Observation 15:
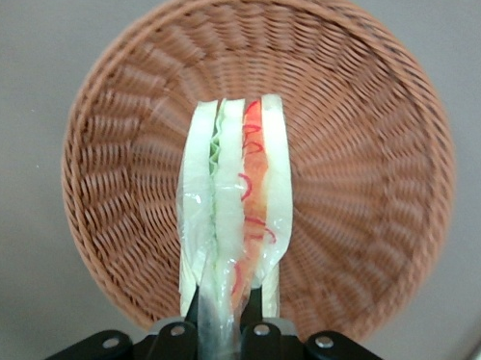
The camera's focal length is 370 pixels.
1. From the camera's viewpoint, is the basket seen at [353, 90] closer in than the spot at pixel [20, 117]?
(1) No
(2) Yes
2
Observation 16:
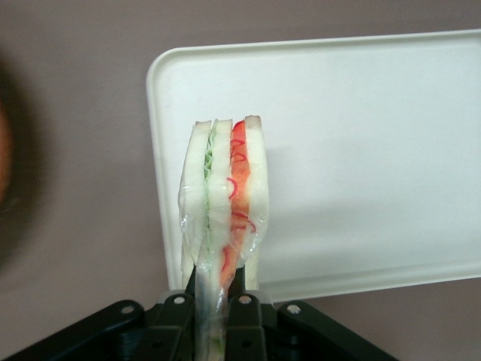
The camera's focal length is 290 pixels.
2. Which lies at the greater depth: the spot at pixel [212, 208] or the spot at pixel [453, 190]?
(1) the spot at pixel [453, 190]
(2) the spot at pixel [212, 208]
1
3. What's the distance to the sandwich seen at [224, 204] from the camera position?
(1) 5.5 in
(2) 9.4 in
1
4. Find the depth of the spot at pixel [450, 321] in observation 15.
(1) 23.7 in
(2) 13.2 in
2
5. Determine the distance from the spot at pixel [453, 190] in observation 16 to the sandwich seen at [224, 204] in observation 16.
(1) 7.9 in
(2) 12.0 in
2
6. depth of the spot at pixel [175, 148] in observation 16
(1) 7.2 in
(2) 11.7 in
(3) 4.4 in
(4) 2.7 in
2
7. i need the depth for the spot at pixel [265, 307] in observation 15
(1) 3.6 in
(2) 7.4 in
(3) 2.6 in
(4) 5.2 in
4
